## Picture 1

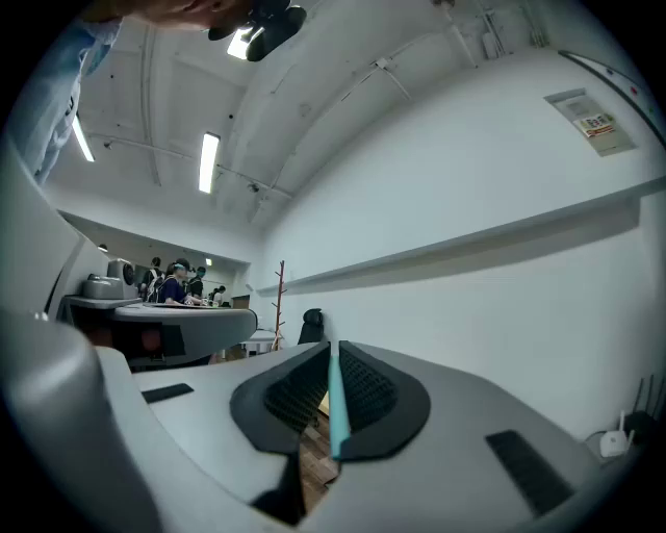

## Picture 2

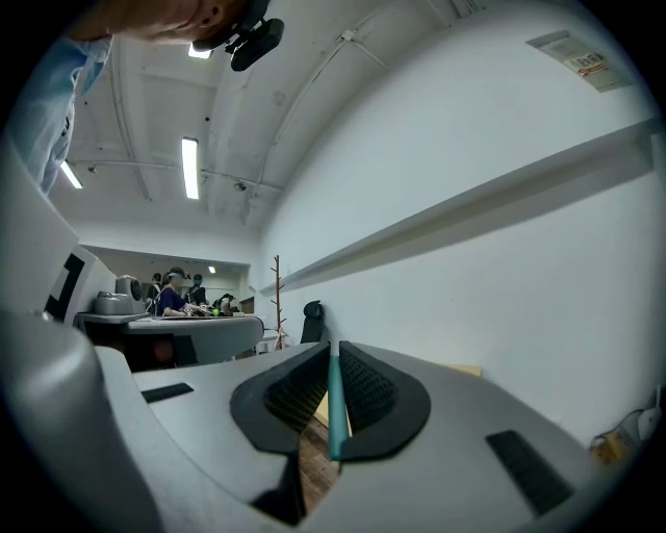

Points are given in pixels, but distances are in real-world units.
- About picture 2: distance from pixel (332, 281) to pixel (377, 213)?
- The distance separating pixel (332, 281) and pixel (377, 213) is roughly 0.8 m.
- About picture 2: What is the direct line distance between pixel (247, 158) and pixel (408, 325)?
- In the real scene, pixel (247, 158) and pixel (408, 325) are separated by 3.0 m, point to point.
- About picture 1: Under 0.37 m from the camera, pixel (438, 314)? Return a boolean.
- False
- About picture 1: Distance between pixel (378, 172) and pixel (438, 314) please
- In the real scene, pixel (378, 172) and pixel (438, 314) are separated by 1.2 m, point to point.
